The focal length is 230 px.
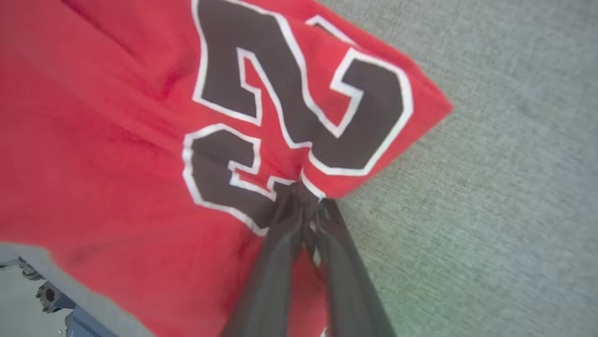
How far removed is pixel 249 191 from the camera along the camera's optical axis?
3.66 inches

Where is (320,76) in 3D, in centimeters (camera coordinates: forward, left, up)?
(7.9, -0.7, 3.1)

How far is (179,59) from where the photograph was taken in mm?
97

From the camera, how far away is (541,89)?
3.11 inches

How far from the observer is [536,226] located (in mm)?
81

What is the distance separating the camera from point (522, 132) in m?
0.081

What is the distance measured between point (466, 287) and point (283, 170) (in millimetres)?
84

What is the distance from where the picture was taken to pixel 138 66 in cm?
9.8

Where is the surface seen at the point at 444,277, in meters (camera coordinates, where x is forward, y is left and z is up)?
(0.088, -0.056, -0.043)

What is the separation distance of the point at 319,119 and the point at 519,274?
94 millimetres

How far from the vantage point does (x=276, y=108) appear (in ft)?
0.291

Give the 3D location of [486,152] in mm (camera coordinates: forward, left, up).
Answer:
(83, -68, 5)

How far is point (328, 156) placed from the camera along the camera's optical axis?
0.269 ft

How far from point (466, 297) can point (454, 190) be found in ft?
0.138

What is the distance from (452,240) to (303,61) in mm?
86

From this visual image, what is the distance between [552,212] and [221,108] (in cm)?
13.1

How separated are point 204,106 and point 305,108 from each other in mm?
44

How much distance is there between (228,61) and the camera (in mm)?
91
